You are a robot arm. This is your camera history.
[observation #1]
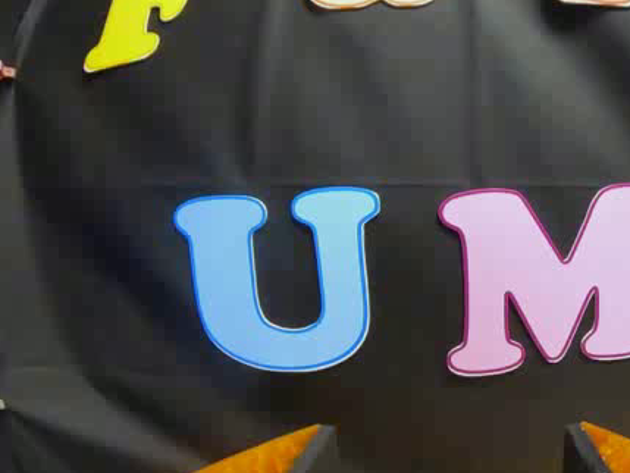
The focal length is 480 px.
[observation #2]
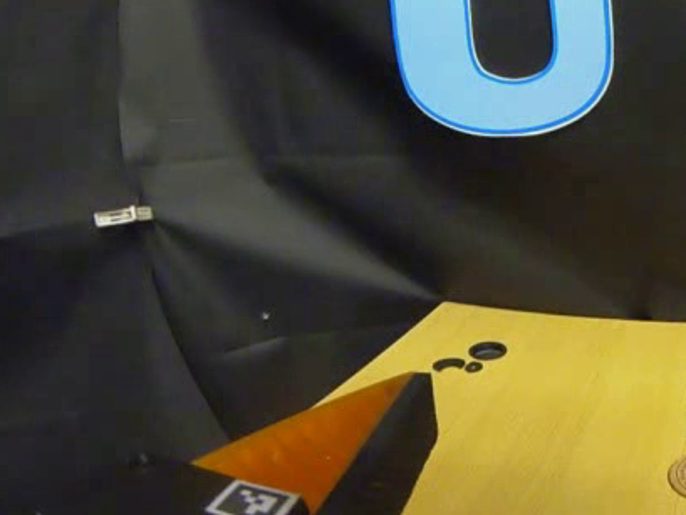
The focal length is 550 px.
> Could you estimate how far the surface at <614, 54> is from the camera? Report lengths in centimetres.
Roughly 49.8 centimetres
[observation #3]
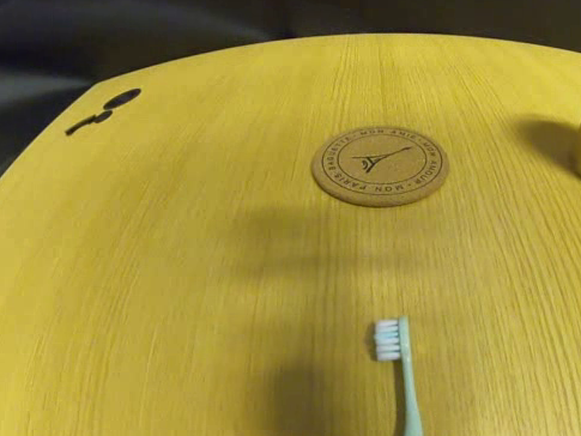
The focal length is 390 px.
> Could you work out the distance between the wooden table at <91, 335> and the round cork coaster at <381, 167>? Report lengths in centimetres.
Roughly 21.9 centimetres
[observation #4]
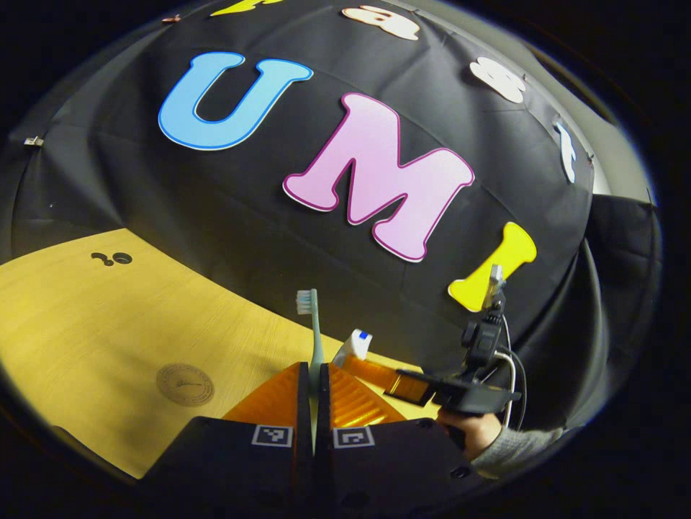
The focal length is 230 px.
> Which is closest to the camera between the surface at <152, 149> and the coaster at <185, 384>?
The coaster at <185, 384>
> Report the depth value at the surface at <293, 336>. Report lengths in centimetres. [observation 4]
Roughly 55.6 centimetres
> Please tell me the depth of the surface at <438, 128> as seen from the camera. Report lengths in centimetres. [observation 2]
Roughly 68.4 centimetres
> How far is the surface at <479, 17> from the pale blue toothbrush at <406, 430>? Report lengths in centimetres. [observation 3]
Roughly 57.0 centimetres
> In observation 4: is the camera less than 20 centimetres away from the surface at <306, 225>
No
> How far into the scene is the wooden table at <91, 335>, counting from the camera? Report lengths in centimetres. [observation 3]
Roughly 19.3 centimetres
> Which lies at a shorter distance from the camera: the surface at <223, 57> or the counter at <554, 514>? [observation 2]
The counter at <554, 514>
